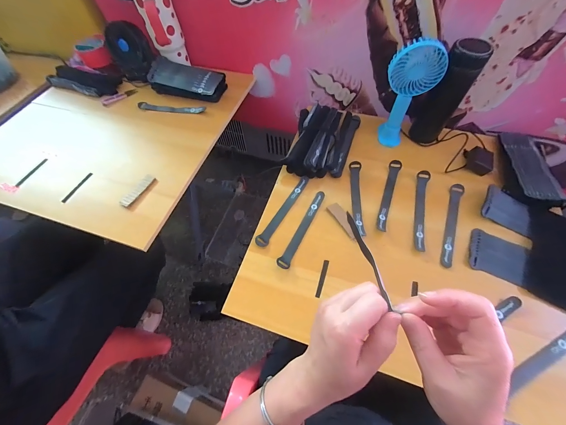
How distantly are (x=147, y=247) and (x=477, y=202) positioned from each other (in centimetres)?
69.0

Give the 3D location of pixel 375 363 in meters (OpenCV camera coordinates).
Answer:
(0.076, 0.123, 0.195)

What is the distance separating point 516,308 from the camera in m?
0.41

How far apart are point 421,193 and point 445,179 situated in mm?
72

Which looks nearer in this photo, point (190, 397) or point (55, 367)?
point (55, 367)

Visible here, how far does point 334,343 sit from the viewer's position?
19.7 cm

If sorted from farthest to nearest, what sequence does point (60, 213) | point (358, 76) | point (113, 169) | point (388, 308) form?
point (358, 76), point (113, 169), point (60, 213), point (388, 308)

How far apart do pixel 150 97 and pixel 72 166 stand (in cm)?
30.3

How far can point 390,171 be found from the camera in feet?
1.86

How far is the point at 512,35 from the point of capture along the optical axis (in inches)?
19.80

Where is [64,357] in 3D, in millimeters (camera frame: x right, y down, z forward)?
(-455, 301, 494)

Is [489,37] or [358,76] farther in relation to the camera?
[358,76]

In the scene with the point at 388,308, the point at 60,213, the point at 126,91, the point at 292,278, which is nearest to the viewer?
the point at 388,308

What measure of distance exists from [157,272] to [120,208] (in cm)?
25.6

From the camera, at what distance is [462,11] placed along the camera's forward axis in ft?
1.65

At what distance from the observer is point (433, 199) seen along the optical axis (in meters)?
0.52

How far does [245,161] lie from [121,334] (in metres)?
0.85

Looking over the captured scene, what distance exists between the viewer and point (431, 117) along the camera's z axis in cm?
59.0

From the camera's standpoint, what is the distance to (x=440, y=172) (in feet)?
1.80

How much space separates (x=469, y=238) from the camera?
0.48 m

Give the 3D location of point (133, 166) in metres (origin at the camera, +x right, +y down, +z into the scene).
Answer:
(-0.367, -0.112, 0.584)

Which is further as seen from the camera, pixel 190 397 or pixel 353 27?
pixel 190 397

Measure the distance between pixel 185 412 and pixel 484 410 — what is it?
742 mm
